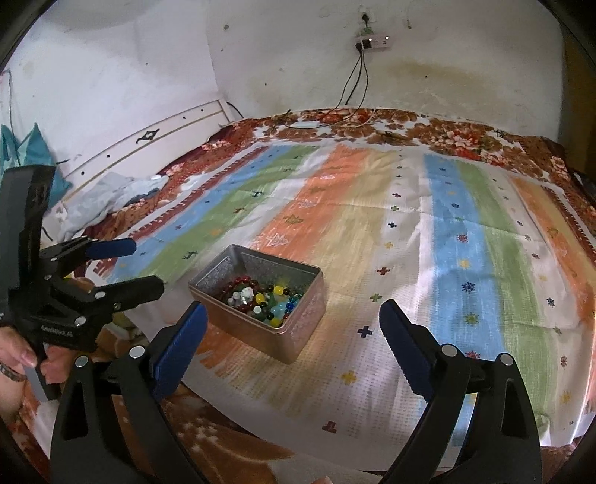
line length the beads @ (260,298) to the cloth @ (409,242) (cm): 25.6
camera range to the spot at pixel (343,315) (cm): 27.0
more distant of the cloth @ (409,242) / the tin @ (298,331): cloth
the spot at pixel (490,197) to the tin @ (298,331) dist (cm): 57.5
camera-nearest of the spot at pixel (345,287) and the spot at pixel (379,190): spot at pixel (345,287)
further back: the beads @ (260,298) or the spot at pixel (189,350): beads @ (260,298)
